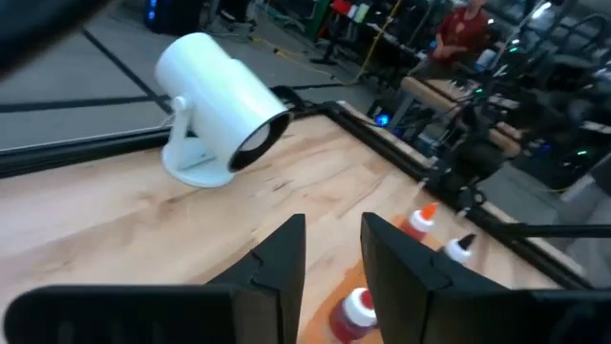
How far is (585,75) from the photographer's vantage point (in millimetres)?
459

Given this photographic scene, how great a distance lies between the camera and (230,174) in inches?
17.80

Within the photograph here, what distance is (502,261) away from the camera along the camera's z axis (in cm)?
61.2

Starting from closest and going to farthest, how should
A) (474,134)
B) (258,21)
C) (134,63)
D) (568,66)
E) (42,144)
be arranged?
(42,144)
(568,66)
(474,134)
(134,63)
(258,21)

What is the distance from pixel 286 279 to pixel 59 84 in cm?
250.2

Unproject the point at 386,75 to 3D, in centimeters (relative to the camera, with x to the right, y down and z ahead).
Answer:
(116.8, -149.1, 459.3)

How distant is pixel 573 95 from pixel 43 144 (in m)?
0.718

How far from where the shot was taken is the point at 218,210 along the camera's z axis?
0.399 meters

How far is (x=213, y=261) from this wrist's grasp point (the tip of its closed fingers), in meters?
0.266

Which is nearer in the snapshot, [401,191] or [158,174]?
[158,174]

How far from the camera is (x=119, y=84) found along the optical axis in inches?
86.92

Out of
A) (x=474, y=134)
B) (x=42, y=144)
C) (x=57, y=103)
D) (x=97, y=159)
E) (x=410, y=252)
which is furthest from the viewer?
(x=57, y=103)

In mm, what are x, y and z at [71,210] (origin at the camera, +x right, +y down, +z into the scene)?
(-240, 36, 311)

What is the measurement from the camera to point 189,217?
37.1 cm

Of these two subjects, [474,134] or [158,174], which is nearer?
[158,174]

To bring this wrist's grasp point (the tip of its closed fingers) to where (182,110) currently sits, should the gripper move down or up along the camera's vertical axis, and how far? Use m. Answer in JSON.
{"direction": "up", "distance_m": 0.092}

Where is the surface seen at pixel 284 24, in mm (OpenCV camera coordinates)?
(-388, -2485, 5077)

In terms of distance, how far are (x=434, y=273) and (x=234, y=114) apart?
31.3 centimetres

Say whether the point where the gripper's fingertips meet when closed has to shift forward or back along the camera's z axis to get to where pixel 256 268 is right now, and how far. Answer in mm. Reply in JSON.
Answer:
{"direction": "back", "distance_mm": 43}

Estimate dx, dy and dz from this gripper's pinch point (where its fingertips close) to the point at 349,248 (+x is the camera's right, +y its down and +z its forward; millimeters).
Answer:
(51, 88, 340)

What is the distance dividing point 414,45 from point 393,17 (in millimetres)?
478

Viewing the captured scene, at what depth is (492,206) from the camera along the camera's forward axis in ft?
2.656

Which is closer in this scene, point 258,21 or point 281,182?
point 281,182

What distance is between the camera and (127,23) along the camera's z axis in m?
3.132

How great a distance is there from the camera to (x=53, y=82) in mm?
1925

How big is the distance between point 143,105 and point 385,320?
242.9 centimetres

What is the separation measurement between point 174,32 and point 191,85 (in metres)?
3.675
